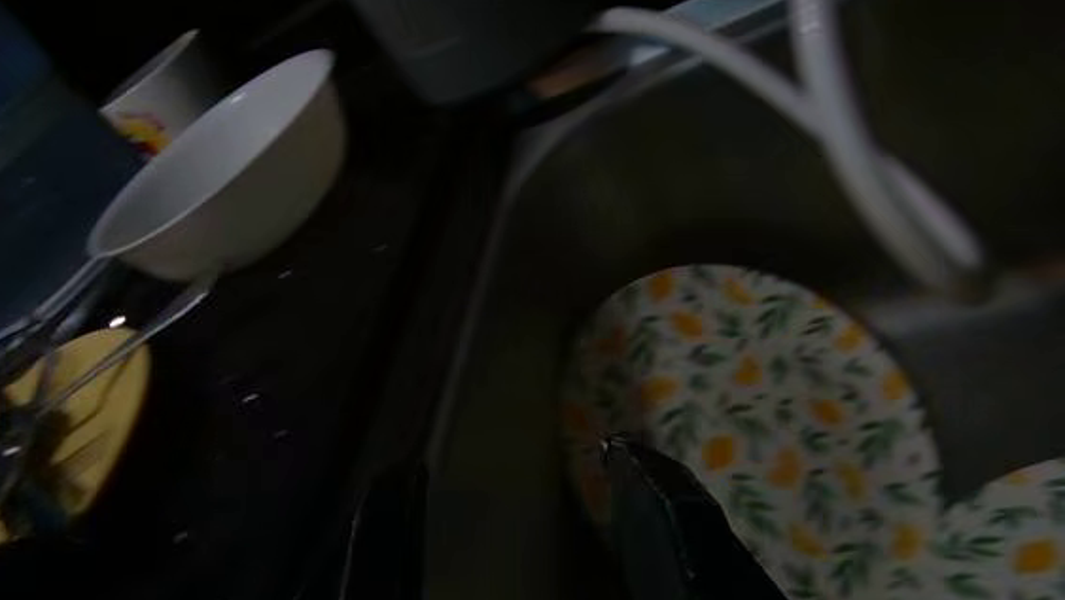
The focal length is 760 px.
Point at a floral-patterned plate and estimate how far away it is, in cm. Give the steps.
Position in the image: (727, 364)
Opposite edges: (576, 341), (930, 522)
Size in pixels = √((930 - 576)² + (522 - 341)²) = 398 px
Actual size ≈ 17.5 cm
Distance = focal length × actual size / size in pixels = 760 × 17.5 / 398 = 33.4 cm
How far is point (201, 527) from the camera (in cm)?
24.1
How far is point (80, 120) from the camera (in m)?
0.509
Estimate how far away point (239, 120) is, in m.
0.440
